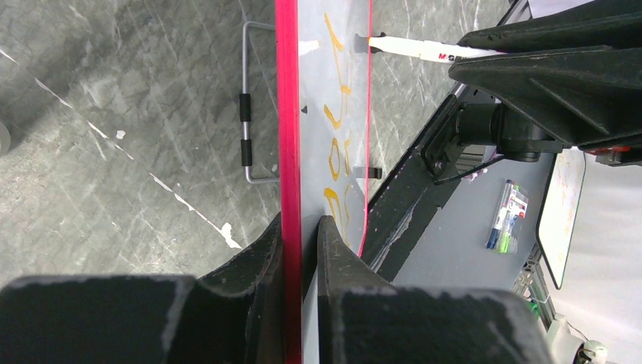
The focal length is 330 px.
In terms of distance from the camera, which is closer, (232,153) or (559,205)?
(232,153)

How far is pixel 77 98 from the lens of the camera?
0.24 meters

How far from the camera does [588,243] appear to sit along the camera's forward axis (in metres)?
0.93

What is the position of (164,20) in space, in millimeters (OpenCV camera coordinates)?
(-127, -134, 265)

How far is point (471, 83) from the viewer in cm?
17.6

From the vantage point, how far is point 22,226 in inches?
9.18

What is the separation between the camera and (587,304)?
2.900ft

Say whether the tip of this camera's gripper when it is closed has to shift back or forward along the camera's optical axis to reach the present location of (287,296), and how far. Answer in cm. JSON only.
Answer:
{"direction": "back", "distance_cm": 4.7}

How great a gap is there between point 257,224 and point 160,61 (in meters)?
0.17

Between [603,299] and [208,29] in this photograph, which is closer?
[208,29]

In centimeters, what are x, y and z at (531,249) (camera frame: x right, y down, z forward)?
(50.3, 15.5, 77.2)

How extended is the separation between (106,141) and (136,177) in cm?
3.5

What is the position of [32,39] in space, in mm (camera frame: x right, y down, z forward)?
(-197, -99, 222)

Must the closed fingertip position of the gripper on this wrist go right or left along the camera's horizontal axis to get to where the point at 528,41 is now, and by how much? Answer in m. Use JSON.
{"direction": "right", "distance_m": 0.107}

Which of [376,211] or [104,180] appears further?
[376,211]

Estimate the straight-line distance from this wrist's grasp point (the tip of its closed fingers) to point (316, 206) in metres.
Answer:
0.02

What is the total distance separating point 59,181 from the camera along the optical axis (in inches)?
9.50

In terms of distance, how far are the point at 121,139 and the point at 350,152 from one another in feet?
0.61

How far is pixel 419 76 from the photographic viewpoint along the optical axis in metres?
0.46

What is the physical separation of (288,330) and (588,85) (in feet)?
0.52

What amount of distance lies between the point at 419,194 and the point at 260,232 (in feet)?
0.85

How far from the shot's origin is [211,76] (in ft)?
0.96

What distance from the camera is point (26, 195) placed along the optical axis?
232mm

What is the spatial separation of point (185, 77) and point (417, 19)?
322 mm

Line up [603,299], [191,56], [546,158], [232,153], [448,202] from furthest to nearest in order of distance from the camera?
[603,299] → [546,158] → [448,202] → [232,153] → [191,56]

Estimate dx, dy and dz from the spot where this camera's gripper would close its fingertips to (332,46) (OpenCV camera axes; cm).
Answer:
(1.2, -8.1, 0.2)

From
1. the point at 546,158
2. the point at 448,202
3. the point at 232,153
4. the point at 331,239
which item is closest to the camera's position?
the point at 331,239
